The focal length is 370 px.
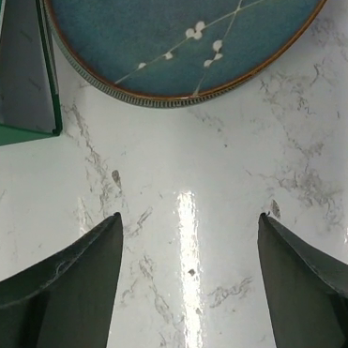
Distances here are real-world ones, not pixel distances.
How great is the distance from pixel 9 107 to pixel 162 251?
15.6 centimetres

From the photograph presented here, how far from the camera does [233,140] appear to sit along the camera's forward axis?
26.2 centimetres

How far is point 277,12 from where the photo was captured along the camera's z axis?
0.714 feet

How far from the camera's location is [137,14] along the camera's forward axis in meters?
0.265

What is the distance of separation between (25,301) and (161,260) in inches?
8.78

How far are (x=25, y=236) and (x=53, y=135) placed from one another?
4.02 inches

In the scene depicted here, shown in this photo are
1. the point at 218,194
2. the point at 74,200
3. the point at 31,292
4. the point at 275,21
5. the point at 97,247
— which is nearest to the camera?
the point at 31,292

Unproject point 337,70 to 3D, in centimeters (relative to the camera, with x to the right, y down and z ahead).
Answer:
(10.7, -6.7, 23.3)

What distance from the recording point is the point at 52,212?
1.079 ft

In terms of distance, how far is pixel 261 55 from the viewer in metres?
0.215

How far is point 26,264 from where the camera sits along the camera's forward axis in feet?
1.125

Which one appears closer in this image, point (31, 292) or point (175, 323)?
point (31, 292)

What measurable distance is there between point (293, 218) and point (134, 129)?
13.8 cm

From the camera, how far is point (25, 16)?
1.032ft

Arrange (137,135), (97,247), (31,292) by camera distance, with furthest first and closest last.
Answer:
1. (137,135)
2. (97,247)
3. (31,292)

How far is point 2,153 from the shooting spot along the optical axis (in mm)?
348

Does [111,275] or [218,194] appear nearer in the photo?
[111,275]

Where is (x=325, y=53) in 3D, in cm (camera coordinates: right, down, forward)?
(9.9, -7.9, 23.5)

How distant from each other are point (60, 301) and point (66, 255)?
0.076 feet

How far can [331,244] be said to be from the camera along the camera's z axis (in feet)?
0.784

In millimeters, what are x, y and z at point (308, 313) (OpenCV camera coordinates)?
(31, 32, 82)

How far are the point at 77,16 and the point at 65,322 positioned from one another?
0.243 m

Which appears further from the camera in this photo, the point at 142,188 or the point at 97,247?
the point at 142,188
